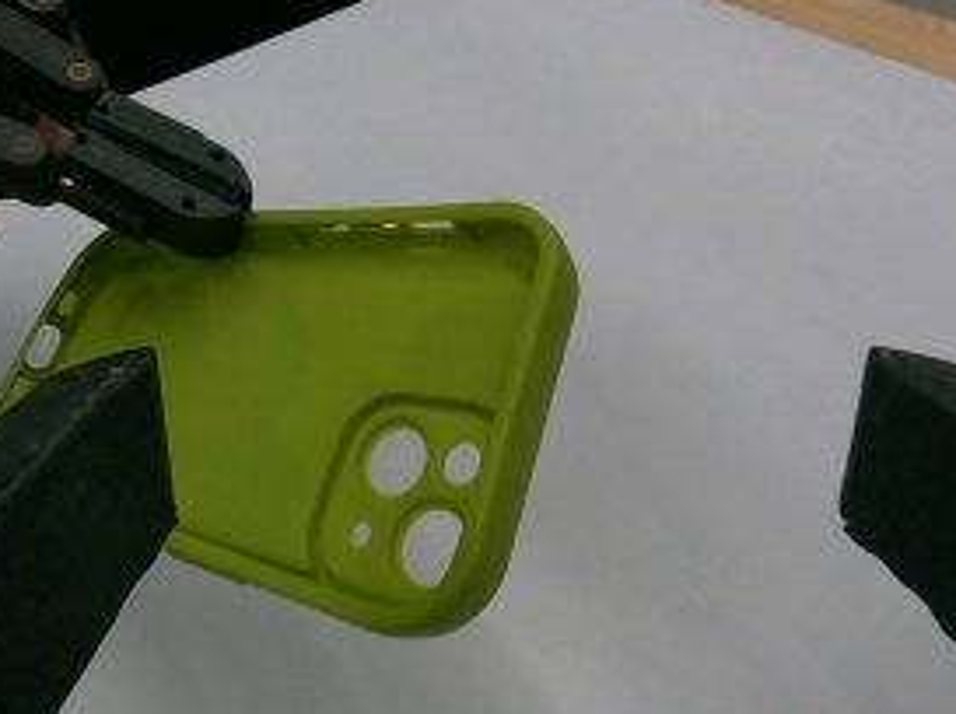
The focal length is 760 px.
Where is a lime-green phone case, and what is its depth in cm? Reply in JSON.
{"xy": [355, 341], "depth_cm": 15.2}
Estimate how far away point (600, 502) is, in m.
0.251
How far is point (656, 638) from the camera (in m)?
0.218
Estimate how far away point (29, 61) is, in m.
0.168
